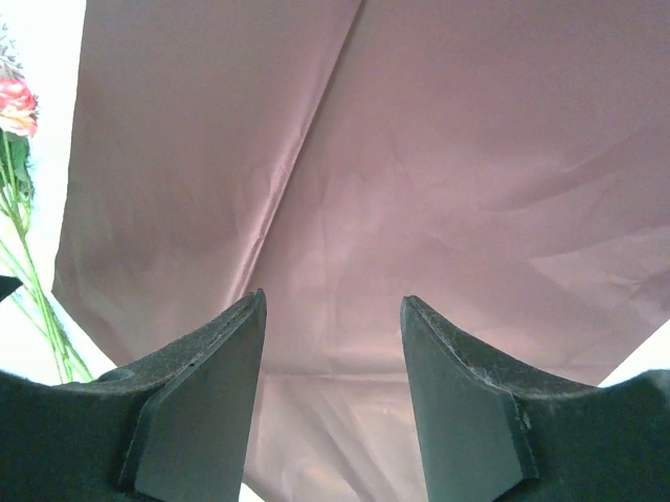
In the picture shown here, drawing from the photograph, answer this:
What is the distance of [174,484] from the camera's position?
0.073m

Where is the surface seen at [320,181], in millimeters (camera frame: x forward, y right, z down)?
(316, -12, -52)

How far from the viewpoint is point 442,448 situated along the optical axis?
91 mm

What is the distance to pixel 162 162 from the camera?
0.393 metres

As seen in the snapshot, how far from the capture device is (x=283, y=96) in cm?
31.2

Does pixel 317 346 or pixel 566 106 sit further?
pixel 317 346

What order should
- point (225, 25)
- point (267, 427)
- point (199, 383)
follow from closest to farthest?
point (199, 383) → point (225, 25) → point (267, 427)

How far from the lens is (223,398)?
95mm

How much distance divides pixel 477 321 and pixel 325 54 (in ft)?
0.705

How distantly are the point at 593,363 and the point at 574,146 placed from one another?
0.135 metres

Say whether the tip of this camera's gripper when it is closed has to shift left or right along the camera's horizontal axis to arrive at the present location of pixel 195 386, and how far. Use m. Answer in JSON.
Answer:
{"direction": "left", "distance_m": 0.025}

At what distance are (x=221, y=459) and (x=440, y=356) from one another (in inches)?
2.19

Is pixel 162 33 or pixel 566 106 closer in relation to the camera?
pixel 566 106

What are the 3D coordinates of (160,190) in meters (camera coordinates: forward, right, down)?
(0.405, -0.174, -0.058)

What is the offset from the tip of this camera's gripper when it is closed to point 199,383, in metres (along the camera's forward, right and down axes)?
(-0.070, -0.025, 0.007)

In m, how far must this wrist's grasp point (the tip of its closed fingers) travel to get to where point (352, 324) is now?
0.193

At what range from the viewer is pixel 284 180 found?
332 millimetres

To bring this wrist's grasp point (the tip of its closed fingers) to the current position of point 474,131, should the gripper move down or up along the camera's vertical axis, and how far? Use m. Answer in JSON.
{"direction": "up", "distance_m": 0.093}

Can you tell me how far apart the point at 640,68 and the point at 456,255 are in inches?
5.57

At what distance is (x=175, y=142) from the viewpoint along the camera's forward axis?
0.378 meters

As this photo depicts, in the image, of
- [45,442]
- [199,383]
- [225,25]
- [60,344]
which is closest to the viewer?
[45,442]

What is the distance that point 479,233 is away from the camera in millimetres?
269

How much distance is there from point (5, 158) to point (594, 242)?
64.5cm

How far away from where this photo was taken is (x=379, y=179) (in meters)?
0.293

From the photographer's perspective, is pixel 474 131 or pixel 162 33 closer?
pixel 474 131

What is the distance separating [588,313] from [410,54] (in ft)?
0.641

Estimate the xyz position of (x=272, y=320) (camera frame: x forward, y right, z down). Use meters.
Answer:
(0.378, -0.059, 0.065)
